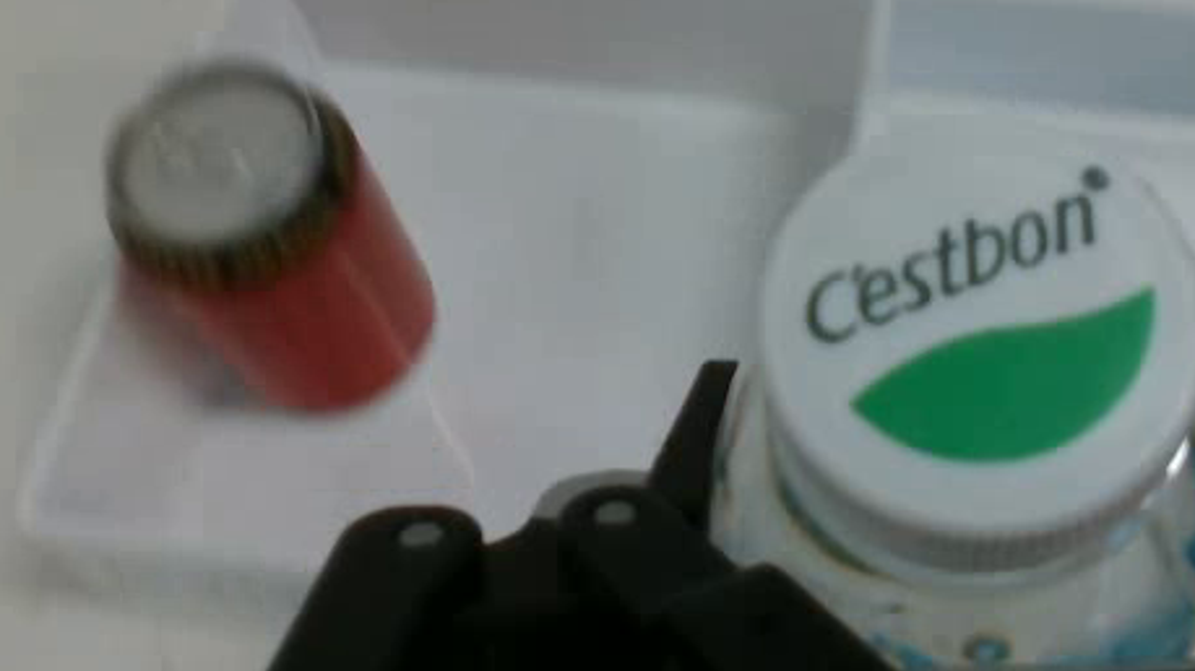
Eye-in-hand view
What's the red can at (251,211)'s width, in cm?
Around 6.0 cm across.

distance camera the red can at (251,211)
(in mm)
Approximately 369 mm.

